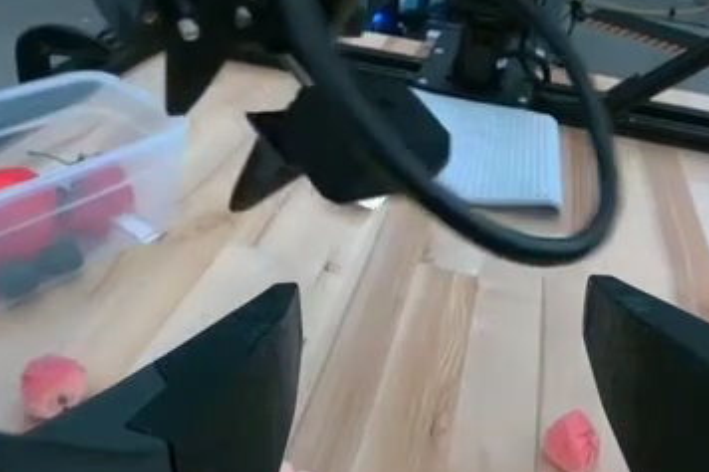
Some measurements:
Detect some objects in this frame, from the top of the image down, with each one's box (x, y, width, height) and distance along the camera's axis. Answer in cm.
1. red fruit: [66, 165, 69, 74]; 38.7 cm
2. red fruit: [22, 354, 66, 66]; 30.9 cm

